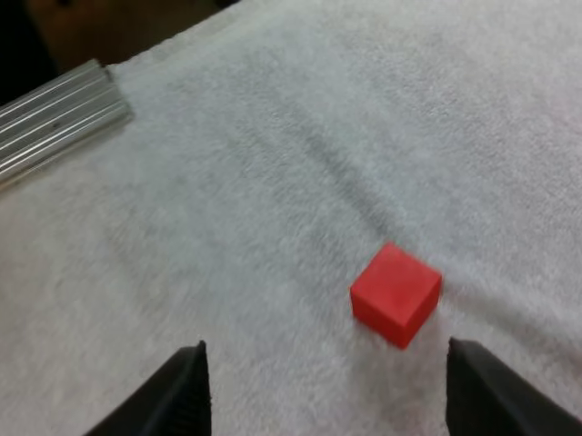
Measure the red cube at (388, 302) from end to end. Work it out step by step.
Physical size ~ 5.1 cm
Endpoints: (371, 328), (418, 260)
Size in pixels = sqrt((418 - 371)**2 + (328 - 260)**2) = 83 px
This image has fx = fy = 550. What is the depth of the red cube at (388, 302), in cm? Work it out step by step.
Distance = focal length * physical size / size in pixels = 550 * 5.1 / 83 = 33.8 cm
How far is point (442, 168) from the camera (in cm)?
40.5
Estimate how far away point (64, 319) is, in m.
0.388
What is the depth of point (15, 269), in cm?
41.7
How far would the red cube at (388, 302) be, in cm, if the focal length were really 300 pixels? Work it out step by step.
Distance = focal length * physical size / size in pixels = 300 * 5.1 / 83 = 18.4 cm
